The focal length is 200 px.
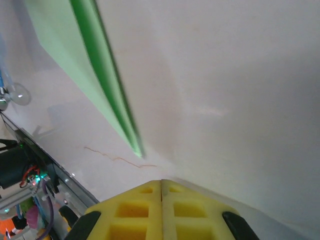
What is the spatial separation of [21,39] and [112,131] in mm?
154

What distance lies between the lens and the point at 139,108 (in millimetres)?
98

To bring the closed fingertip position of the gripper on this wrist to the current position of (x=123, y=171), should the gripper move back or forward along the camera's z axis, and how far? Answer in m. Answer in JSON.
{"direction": "forward", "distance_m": 0.043}

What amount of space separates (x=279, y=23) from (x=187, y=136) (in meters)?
0.049

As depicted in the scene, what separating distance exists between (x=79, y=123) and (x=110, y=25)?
3.76 inches

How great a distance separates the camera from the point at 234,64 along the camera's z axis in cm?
5.8

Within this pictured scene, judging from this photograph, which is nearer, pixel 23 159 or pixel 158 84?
pixel 158 84

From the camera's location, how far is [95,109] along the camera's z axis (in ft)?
0.437

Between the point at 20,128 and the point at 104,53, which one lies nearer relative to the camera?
the point at 104,53

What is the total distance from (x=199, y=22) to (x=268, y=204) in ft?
0.213

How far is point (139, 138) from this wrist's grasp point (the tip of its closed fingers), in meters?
0.030

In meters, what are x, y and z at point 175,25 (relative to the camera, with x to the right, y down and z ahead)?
(0.006, -0.033, 0.067)

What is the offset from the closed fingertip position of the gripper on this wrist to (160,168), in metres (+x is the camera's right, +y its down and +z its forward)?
(0.000, -0.008, 0.010)

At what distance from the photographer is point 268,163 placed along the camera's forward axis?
6.2cm

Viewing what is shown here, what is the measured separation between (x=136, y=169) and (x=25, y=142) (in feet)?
1.134

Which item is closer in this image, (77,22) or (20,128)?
(77,22)

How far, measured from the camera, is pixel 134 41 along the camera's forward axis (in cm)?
8.4

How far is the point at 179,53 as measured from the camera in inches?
2.77

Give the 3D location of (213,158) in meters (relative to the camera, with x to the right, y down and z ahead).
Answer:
(0.021, 0.015, 0.077)

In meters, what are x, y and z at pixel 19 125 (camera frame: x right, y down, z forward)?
(-0.289, 0.011, 0.403)

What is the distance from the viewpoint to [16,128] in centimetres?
45.1

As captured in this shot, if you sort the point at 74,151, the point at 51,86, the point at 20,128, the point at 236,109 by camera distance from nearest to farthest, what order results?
the point at 236,109
the point at 51,86
the point at 74,151
the point at 20,128

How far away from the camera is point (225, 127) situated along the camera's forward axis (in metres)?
0.068

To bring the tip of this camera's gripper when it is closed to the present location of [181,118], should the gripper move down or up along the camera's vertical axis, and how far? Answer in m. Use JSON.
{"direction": "up", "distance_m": 0.034}

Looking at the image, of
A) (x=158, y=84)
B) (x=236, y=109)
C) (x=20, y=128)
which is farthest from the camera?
(x=20, y=128)

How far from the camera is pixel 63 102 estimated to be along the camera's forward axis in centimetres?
17.3

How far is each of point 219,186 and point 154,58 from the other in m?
0.058
